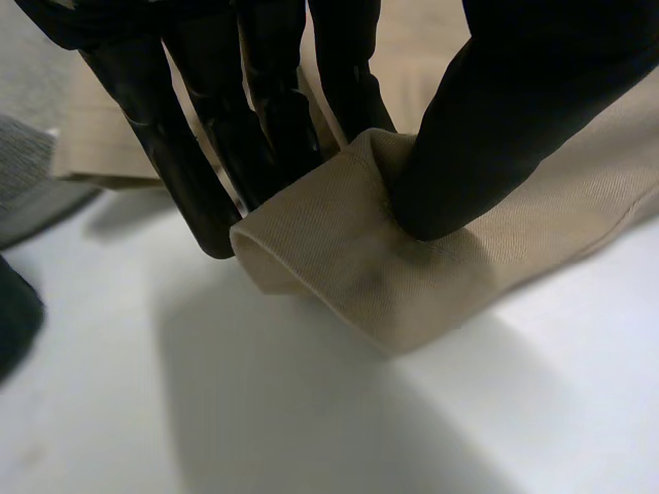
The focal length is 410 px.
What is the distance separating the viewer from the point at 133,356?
0.922 feet

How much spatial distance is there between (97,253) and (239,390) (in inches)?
7.02

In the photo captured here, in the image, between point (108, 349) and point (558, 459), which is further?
point (108, 349)

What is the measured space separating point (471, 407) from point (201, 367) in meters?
0.17

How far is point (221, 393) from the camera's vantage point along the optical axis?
25.6 cm

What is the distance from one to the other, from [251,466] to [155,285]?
0.15 m

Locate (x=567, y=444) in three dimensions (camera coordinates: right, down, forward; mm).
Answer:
(124, 101, 209)

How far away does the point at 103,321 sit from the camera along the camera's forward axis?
11.78 inches

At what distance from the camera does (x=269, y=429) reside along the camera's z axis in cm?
24.0

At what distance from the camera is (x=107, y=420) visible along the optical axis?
0.859 ft

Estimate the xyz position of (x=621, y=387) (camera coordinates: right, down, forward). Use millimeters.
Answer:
(158, 74, 217)

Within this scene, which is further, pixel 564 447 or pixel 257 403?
pixel 257 403

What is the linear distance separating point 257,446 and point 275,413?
0.02 meters

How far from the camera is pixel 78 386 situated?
27.7 centimetres

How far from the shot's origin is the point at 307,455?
0.753ft

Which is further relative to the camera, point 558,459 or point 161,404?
point 161,404

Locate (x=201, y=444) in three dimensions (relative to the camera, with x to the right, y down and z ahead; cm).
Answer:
(-7.8, 11.8, 24.4)

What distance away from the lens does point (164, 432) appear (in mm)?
251

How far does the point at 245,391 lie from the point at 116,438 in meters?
0.09

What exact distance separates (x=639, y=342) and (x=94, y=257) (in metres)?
0.39

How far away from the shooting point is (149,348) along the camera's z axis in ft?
0.92
